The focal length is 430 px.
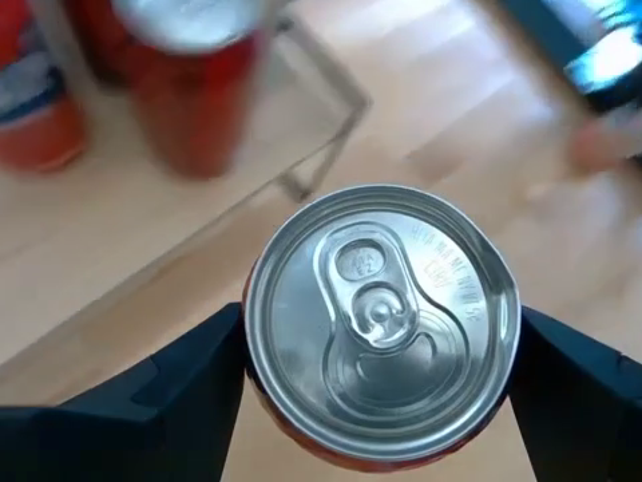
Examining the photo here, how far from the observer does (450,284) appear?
9.3 centimetres

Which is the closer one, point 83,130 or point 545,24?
point 83,130

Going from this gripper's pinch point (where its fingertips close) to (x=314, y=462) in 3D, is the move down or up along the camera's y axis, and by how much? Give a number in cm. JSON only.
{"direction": "down", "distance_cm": 18.4}

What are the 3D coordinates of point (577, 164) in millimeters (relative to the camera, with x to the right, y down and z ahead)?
(346, -104, 583)

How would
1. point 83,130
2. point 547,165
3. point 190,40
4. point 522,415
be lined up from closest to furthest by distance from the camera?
point 522,415 → point 190,40 → point 83,130 → point 547,165

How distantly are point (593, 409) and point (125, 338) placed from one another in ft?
1.284

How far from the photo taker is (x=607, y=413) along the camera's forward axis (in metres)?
0.062

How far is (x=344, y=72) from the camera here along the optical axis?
52.9 centimetres

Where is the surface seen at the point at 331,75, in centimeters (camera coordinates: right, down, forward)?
(0.7, -11.5, 30.3)

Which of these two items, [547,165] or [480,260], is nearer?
[480,260]

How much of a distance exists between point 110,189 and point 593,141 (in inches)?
22.50

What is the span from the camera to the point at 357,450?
0.264 feet

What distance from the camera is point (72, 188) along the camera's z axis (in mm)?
265

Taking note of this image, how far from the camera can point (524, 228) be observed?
0.536 metres

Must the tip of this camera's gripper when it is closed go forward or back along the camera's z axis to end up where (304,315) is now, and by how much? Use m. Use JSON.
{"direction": "back", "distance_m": 0.018}

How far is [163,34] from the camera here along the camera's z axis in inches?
6.80

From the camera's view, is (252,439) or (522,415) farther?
(252,439)

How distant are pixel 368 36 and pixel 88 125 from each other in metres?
0.397

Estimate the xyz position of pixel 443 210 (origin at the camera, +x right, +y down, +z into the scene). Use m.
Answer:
(0.027, -0.007, 0.097)

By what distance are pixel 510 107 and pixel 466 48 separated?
10.1cm

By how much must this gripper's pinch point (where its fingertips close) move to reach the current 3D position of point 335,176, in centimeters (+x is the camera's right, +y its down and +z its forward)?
(0.6, -9.2, 37.6)

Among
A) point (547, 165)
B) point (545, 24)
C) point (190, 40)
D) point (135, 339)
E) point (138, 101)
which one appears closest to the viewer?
point (190, 40)

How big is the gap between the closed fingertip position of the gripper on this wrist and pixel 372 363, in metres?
0.022

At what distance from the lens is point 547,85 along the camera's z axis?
61.9 cm

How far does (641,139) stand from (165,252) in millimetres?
552

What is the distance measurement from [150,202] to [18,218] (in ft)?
0.244

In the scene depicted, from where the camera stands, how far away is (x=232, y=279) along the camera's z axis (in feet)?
1.392
